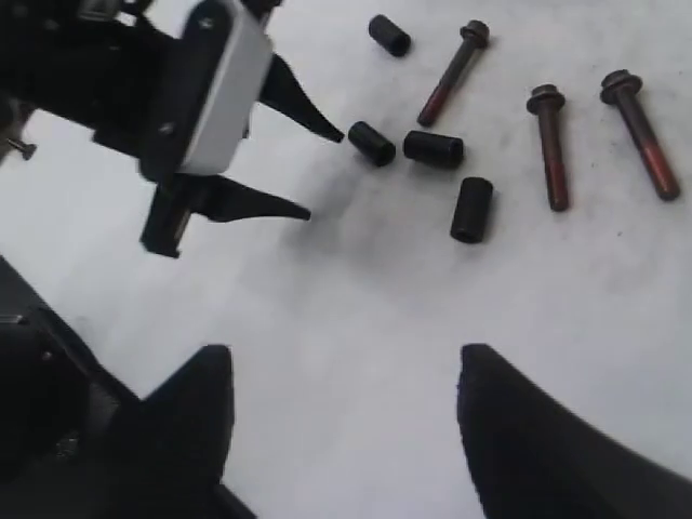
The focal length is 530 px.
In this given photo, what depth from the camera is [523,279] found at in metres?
0.272

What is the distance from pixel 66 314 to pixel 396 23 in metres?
0.361

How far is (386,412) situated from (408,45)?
0.824 ft

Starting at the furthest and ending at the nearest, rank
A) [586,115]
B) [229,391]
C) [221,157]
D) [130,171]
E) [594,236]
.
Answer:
[130,171], [586,115], [594,236], [221,157], [229,391]

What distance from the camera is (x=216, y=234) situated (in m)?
0.405

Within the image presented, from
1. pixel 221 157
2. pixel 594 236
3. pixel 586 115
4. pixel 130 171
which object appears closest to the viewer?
pixel 221 157

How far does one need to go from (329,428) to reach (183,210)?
5.58 inches

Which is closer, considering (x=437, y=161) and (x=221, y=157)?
(x=221, y=157)

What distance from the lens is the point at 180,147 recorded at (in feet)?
0.664

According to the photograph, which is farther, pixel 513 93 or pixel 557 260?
pixel 513 93

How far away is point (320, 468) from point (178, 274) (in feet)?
0.632

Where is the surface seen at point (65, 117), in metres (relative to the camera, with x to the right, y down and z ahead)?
(-0.130, -0.055, 0.248)

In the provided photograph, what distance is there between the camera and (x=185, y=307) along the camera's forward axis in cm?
38.9

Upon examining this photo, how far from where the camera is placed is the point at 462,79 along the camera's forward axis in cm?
34.8

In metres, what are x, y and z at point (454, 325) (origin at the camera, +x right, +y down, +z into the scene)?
(0.056, 0.047, 0.280)

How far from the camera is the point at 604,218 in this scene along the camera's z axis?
10.43 inches

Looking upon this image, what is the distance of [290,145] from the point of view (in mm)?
405

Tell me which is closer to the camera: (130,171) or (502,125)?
(502,125)

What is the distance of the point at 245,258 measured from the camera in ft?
1.241

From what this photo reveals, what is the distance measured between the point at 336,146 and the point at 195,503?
1.007 feet

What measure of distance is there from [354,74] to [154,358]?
0.836ft

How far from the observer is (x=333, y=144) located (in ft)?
1.255

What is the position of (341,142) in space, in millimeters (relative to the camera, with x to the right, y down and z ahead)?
(-4, -67, 379)
